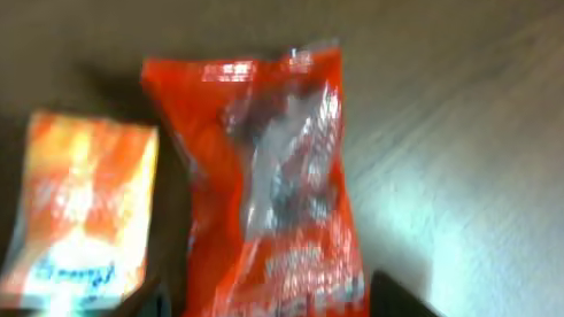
(1) Work out how far left or right the orange carton at (76,217) is from the claw. Reply in plain English.
Solution: In the left-right direction, the orange carton at (76,217) is displaced from the claw by 0.080 m left.
(2) Check whether the red sweet bag at (271,183) sits less than 0.04 m away from the jaw tips. (Y/N)
Solution: N.
(3) Need depth of the orange carton at (76,217) from the camera. Reply in plain English.
Solution: Looking through the camera, the orange carton at (76,217) is about 0.153 m away.
